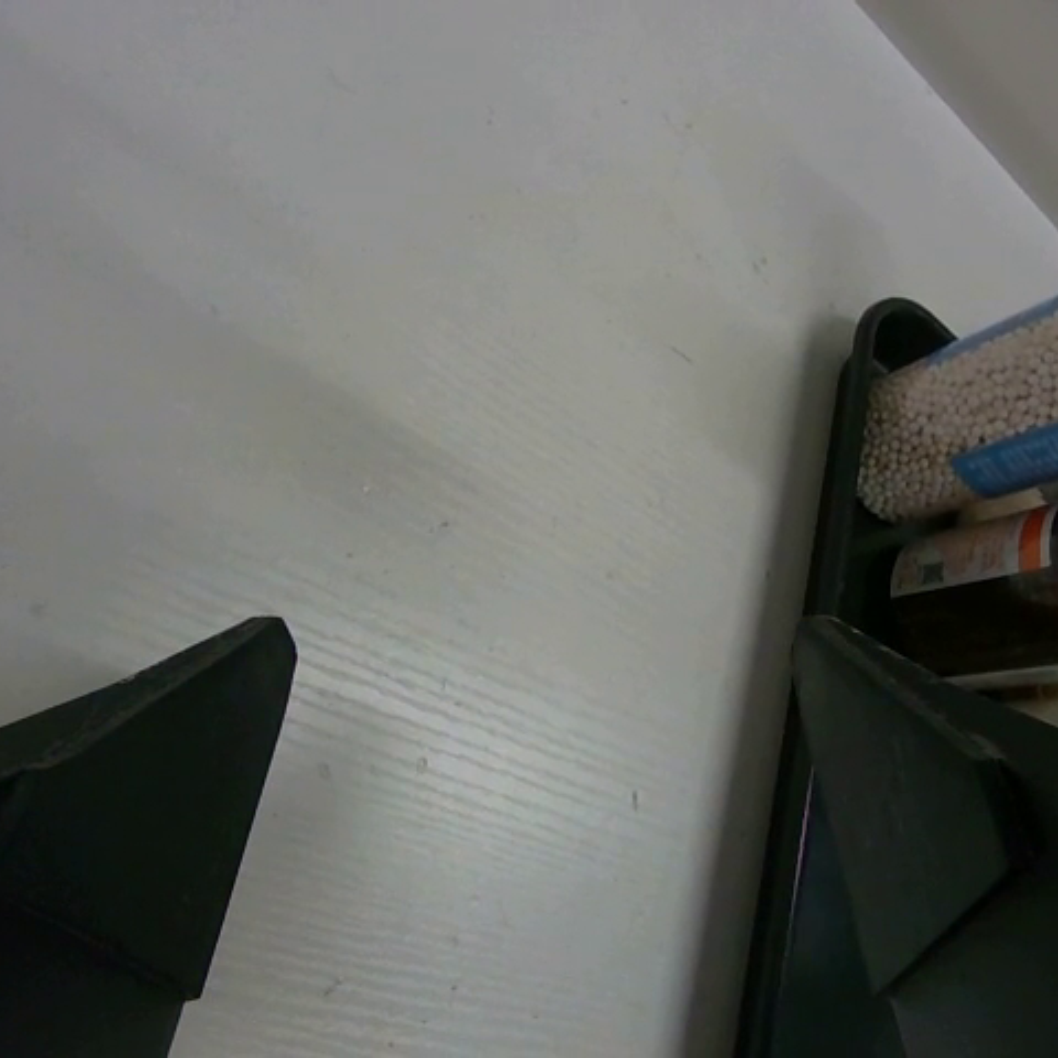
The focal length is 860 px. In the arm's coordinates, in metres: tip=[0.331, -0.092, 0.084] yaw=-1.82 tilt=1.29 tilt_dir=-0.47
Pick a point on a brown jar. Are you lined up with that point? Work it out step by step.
Brown jar: pixel (1045, 583)
Going straight down, the gripper lands at: (366, 691)
Gap right in the image: about 0.200 m
Gap up in the image: about 0.045 m
Image right, in the arm's axes = (cos(yaw), sin(yaw)) = (cos(-1.82), sin(-1.82)) = (-0.247, -0.969)
Image up, in the arm's axes = (-sin(yaw), cos(yaw)) = (0.969, -0.247)
Move = gap right * image right + gap up * image up = 0.200 * (-0.247, -0.969) + 0.045 * (0.969, -0.247) = (-0.006, -0.205) m
New position = tip + move = (0.331, -0.092) + (-0.006, -0.205) = (0.325, -0.297) m
Length of the move = sqrt((-0.006)^2 + (-0.205)^2) = 0.205 m
Lined up (within 0.02 m)? 0.205 >= 0.02, so no
